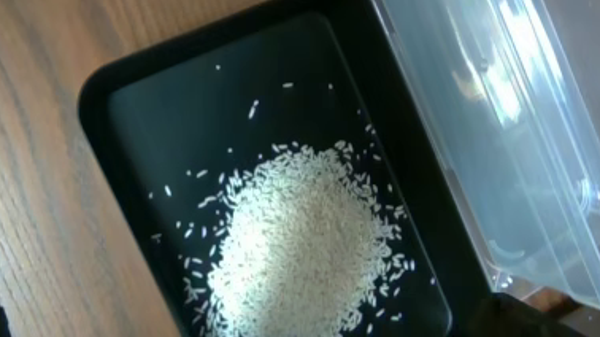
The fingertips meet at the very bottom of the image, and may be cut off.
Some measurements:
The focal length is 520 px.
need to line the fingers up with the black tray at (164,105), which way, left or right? left
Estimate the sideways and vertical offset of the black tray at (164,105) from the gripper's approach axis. 4.4 cm to the left, then 4.6 cm down
